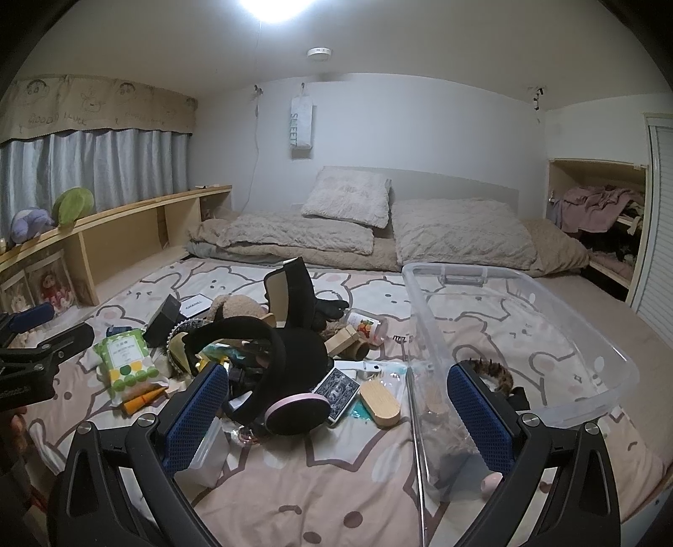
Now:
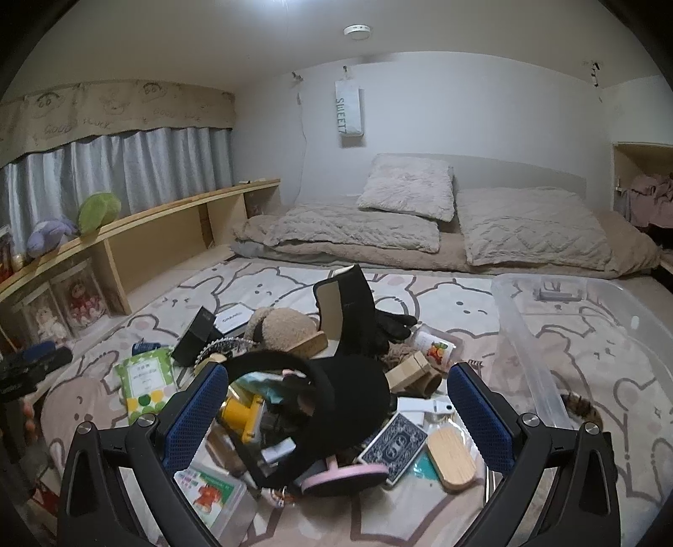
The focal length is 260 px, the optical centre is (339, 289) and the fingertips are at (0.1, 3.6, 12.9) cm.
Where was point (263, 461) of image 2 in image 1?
[231, 409]
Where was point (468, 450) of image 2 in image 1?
[395, 397]
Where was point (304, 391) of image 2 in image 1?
[260, 354]
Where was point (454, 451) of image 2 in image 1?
[382, 397]
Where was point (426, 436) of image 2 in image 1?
[358, 386]
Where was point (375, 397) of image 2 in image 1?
[317, 358]
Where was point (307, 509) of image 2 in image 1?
[269, 446]
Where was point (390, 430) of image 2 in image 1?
[329, 380]
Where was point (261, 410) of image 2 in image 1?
[228, 367]
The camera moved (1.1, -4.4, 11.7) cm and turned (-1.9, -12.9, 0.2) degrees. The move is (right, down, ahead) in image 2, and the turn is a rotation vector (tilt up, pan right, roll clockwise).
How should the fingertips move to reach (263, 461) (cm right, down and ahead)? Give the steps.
In image 1: (231, 409)
Lens distortion: too large to triangulate
Depth by eye ≈ 27.8 cm
Right of the camera ≈ -10.0 cm
Down from the camera ≈ 22.6 cm
Offset = (right, down, depth) − fingertips = (-10.0, 22.6, 27.8) − (0.1, 3.6, 12.9) = (-10.1, 19.0, 14.9) cm
Is that point where the fingertips would close? no
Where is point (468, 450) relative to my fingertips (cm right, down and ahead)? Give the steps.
In image 1: (395, 397)
Lens distortion: too large to triangulate
Depth by eye ≈ 25.3 cm
Right of the camera ≈ 16.5 cm
Down from the camera ≈ 20.4 cm
Offset = (right, down, depth) − fingertips = (16.5, 20.4, 25.3) − (0.1, 3.6, 12.9) = (16.4, 16.8, 12.4) cm
Is that point where the fingertips would close? no
